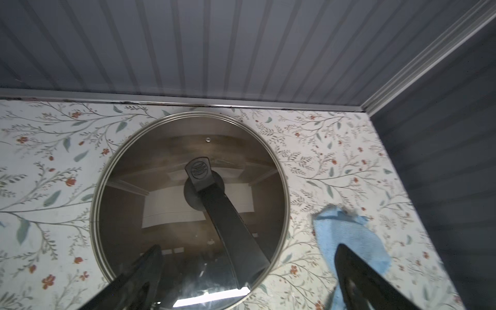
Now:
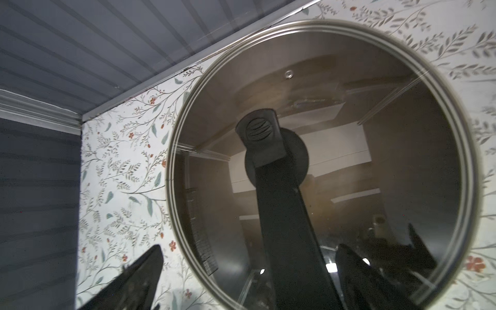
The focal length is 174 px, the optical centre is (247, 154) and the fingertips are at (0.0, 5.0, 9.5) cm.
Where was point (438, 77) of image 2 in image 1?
[285, 171]
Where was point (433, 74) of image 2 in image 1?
[282, 169]
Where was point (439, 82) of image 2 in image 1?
[284, 174]
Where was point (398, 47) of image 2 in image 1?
[271, 151]
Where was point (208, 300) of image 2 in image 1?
out of view
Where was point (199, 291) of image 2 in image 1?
out of view
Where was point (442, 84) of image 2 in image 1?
[285, 174]
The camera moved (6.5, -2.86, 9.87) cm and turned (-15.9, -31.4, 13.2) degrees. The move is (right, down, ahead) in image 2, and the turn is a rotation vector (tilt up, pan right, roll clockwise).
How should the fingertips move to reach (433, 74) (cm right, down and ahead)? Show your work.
Same point in image 1: (282, 169)
Lens distortion: small, but non-square pixels can throw off triangulation
Depth by eye ≈ 14.8 cm
Right of the camera ≈ 15.9 cm
Down from the camera ≈ -6.4 cm
Offset = (right, down, depth) - fingertips = (15.9, -6.4, 14.8) - (0.0, 5.0, 9.5) = (15.9, -11.4, 5.3) cm
Between the fingers? no
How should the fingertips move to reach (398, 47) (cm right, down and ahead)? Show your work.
Same point in image 1: (271, 151)
Lens distortion: small, but non-square pixels can throw off triangulation
Depth by eye ≈ 15.9 cm
Right of the camera ≈ 13.9 cm
Down from the camera ≈ -9.2 cm
Offset = (right, down, depth) - fingertips = (13.9, -9.2, 15.9) - (0.0, 5.0, 9.5) = (13.9, -14.2, 6.4) cm
Between the fingers? no
